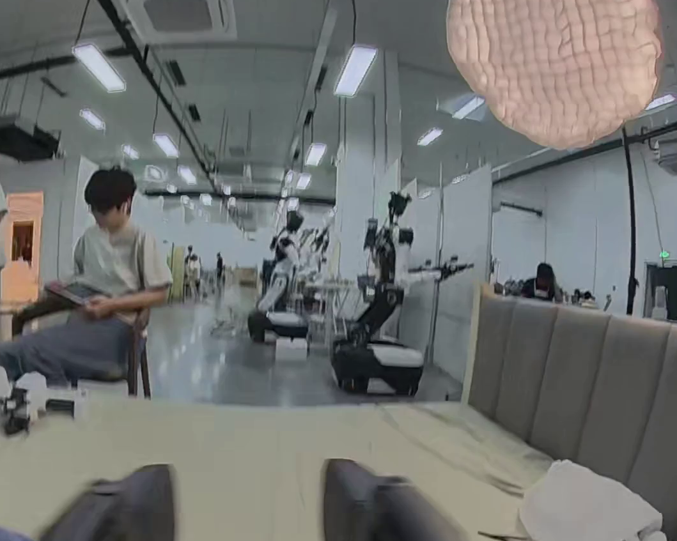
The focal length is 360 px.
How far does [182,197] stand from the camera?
7.087 m

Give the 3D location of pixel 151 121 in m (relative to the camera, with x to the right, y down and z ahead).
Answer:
(-3.707, -3.245, 6.495)

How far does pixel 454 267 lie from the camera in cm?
264.7

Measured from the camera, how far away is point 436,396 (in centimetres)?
264.2

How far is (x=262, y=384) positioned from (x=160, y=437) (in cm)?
205.3

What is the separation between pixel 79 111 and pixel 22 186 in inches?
78.11

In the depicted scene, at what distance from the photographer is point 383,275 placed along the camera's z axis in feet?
9.316

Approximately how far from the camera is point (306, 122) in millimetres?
6963

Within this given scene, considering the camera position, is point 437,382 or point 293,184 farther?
point 293,184

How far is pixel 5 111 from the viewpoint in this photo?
177.57 inches

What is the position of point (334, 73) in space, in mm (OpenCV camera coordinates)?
(84, -3618, 6142)

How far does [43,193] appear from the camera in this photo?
5423 millimetres

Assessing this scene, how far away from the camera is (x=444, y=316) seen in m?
3.402

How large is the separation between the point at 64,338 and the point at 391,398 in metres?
2.190

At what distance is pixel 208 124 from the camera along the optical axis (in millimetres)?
7356

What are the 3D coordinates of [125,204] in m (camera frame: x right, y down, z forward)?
(-0.897, -0.307, 1.365)

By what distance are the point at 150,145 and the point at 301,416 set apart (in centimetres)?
787.7

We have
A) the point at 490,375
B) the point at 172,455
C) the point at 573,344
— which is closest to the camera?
the point at 172,455

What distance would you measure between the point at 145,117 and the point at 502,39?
7300 millimetres

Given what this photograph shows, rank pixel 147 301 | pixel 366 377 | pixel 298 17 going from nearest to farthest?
pixel 147 301
pixel 366 377
pixel 298 17

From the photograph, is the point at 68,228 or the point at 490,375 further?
the point at 68,228

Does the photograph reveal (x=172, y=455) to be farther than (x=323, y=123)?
No

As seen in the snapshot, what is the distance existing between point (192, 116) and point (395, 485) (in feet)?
27.665
